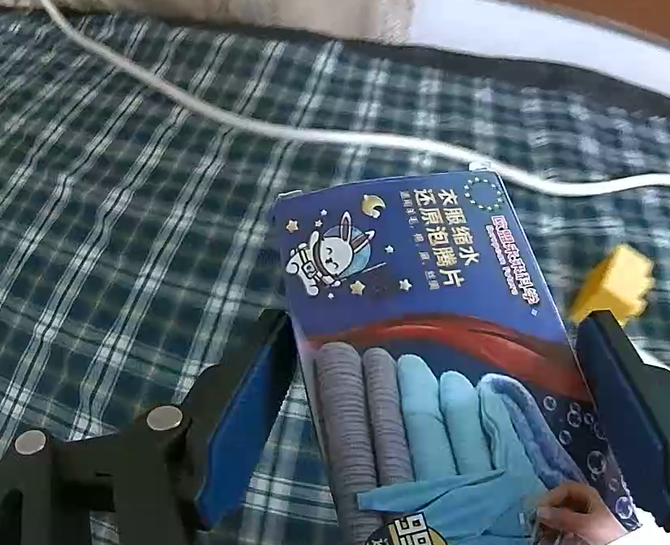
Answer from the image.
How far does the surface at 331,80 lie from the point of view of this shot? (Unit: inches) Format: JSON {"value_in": 12.9}
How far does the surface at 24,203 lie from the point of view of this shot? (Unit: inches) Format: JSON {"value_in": 9.4}
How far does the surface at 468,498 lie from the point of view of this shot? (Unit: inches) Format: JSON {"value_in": 3.5}
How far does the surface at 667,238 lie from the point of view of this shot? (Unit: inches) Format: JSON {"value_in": 9.9}
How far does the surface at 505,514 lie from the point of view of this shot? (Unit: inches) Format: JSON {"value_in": 3.4}
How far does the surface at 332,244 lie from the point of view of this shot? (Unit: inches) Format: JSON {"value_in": 4.7}
